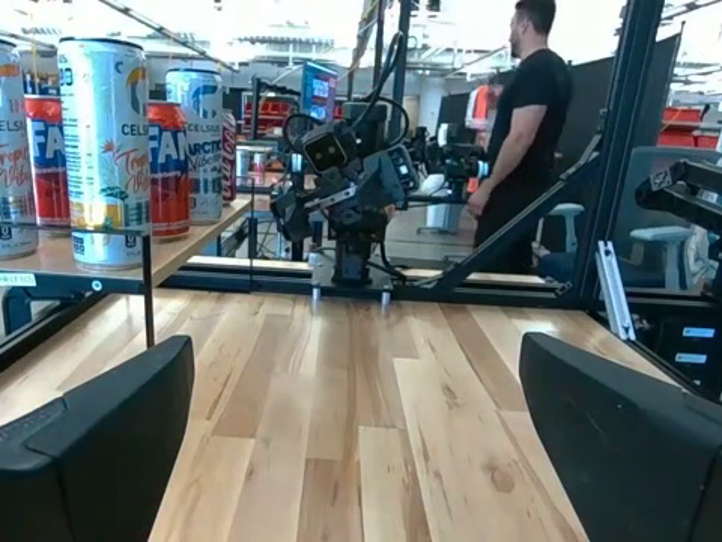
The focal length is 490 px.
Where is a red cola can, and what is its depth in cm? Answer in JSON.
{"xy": [164, 115], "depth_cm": 41.9}
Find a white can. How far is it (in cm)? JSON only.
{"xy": [104, 95], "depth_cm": 32.4}
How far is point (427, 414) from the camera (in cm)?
45.8
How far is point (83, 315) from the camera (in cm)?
64.9
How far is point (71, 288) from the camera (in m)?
0.348
